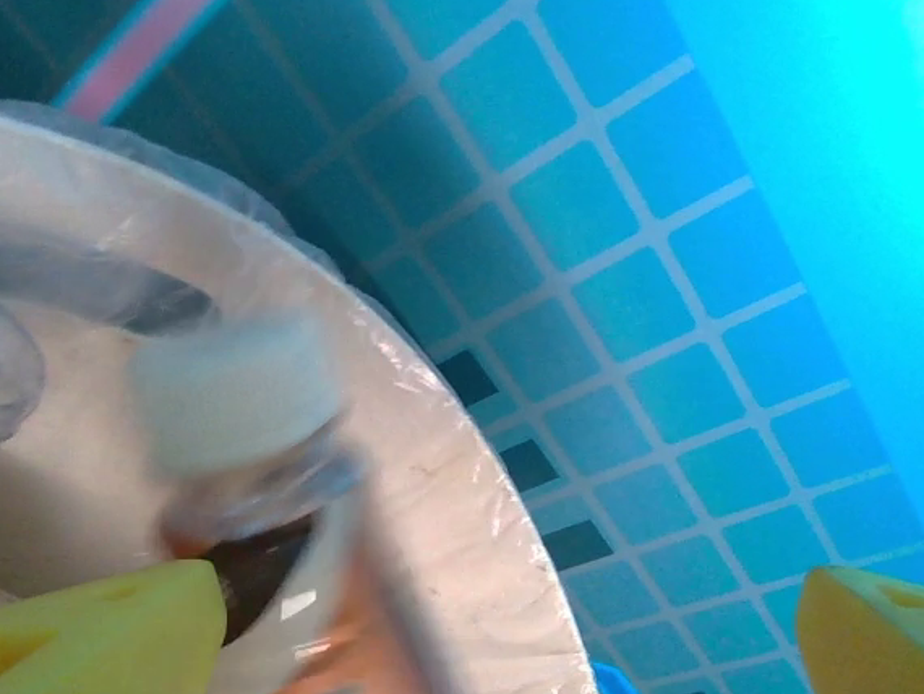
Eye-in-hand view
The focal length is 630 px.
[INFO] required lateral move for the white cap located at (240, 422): left
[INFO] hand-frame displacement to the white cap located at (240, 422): left 8.0 cm, down 2.8 cm, forward 9.0 cm
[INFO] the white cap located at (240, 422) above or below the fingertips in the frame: above
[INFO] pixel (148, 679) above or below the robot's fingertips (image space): below
